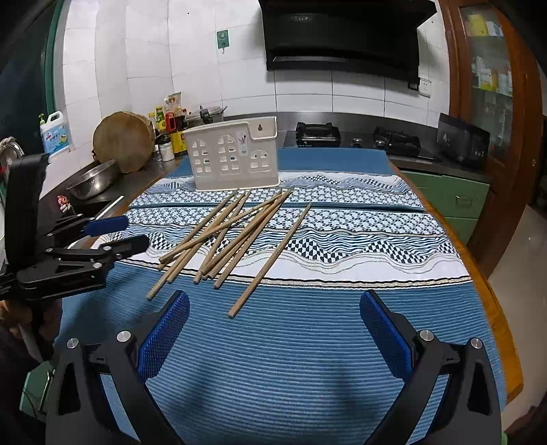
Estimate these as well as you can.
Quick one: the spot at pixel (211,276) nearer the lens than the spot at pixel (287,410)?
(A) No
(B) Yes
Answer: A
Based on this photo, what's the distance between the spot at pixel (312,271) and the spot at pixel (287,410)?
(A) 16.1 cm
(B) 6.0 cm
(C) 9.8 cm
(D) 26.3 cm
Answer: A
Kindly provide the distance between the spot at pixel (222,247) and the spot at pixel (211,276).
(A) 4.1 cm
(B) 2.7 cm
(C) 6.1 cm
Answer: C
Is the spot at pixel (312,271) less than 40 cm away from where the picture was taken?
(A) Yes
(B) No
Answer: A
